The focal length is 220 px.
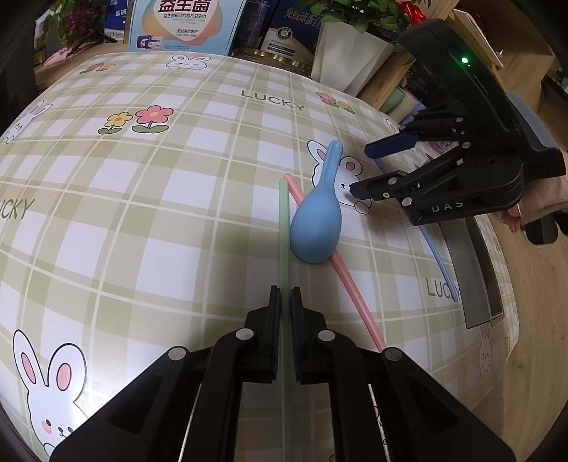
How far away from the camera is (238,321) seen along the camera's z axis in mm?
116

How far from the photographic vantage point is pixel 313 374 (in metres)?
0.066

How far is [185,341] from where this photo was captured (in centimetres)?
9.9

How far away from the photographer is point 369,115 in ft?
1.249

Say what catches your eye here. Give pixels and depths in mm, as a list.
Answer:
- table (141,220): 121 mm
- pink chopstick (355,298): 149 mm
- blue spoon (315,220): 145 mm
- green chopstick (283,227): 159 mm
- grey metal tray (468,269): 206 mm
- white plant pot (351,60): 328 mm

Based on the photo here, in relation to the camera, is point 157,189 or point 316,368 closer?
point 316,368

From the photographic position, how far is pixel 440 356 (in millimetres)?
152

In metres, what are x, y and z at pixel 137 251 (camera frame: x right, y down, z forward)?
(-0.088, 0.009, 0.111)

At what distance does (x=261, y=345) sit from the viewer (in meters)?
0.076

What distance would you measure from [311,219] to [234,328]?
8.5 centimetres

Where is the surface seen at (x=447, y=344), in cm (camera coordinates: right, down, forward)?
(17.8, 11.7, 16.3)

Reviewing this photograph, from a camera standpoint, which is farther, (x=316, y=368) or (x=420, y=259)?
(x=420, y=259)

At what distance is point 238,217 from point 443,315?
232 mm

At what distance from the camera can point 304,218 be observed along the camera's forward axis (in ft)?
0.486

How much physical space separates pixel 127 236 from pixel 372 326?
179mm

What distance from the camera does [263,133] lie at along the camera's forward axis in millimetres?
209

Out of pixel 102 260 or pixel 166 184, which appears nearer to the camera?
pixel 102 260

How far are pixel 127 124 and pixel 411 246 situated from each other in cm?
32.1
